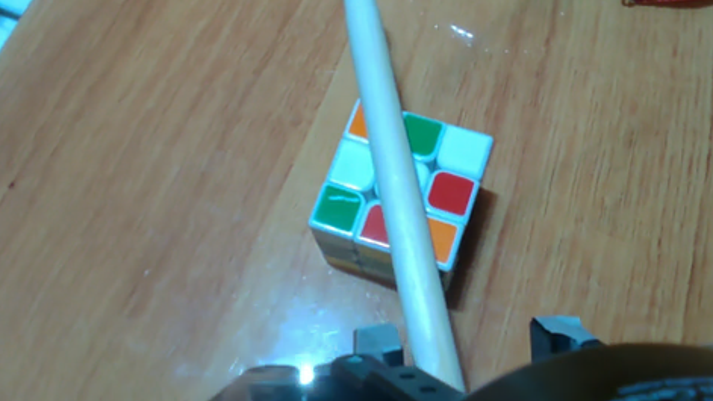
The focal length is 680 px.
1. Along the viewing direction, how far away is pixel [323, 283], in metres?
0.300 metres.
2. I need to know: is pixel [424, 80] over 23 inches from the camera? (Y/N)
N.
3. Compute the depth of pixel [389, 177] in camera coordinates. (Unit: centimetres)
24.4 centimetres.
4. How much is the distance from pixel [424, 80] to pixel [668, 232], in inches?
5.0 inches.
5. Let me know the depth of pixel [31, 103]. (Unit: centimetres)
33.7 centimetres.
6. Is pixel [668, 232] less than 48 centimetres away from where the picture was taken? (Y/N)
Y.
